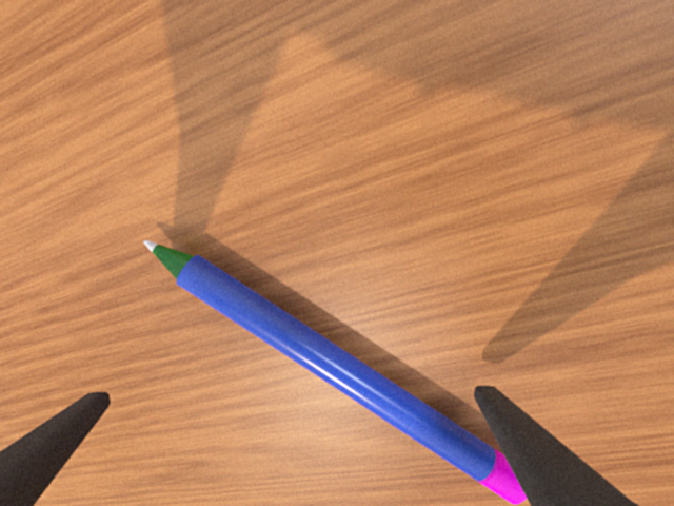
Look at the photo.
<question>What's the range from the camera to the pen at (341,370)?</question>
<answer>11cm</answer>
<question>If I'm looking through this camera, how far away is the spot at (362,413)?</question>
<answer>13cm</answer>
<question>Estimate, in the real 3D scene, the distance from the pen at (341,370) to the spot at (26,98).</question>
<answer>12cm</answer>
